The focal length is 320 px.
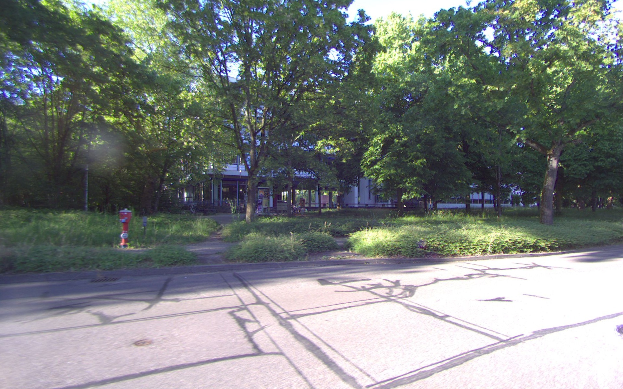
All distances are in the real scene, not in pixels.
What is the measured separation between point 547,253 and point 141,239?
562 inches

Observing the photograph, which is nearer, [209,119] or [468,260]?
[468,260]

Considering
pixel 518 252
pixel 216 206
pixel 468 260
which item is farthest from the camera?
pixel 216 206

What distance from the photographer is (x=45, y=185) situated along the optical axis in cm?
2132

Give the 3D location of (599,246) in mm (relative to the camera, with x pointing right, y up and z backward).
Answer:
(10879, -1814, -12180)

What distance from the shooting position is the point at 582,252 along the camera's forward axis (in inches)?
416

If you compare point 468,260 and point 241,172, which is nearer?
point 468,260

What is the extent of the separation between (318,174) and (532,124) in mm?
9075

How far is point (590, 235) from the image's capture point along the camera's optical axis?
40.4 ft

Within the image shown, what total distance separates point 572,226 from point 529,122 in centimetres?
446

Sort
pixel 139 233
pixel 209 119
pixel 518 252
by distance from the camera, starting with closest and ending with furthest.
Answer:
pixel 518 252
pixel 139 233
pixel 209 119

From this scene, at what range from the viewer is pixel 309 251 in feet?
33.5

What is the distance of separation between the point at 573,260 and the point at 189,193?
5805 centimetres

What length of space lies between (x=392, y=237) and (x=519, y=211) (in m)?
29.0

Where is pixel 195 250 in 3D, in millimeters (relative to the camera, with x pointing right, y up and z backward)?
(-3881, -1697, -10511)

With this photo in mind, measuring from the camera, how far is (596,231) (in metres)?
12.6

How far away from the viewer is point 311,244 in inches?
409

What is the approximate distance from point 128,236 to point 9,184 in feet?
49.2

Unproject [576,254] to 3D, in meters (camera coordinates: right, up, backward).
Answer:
(8.24, -1.75, -10.04)

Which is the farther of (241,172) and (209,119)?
(241,172)

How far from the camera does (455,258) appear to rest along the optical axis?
382 inches

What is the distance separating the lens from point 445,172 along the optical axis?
2175cm

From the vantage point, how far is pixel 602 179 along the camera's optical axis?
82.1 ft
